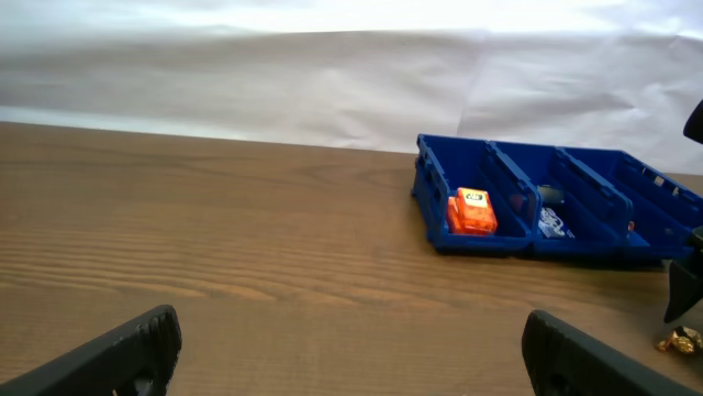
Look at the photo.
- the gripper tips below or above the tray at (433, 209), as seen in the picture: below
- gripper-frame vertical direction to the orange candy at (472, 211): down
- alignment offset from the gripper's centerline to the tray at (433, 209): 8.2 cm to the right; 11.5 cm down
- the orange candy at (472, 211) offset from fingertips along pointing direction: 28.3 cm
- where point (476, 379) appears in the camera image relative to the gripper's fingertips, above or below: below
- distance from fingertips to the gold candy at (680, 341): 37.1 cm
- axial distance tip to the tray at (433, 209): 28.8 cm
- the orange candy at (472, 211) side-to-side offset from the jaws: 12.4 cm to the right
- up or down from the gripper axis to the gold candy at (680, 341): down
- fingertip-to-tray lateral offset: 8.2 cm to the right
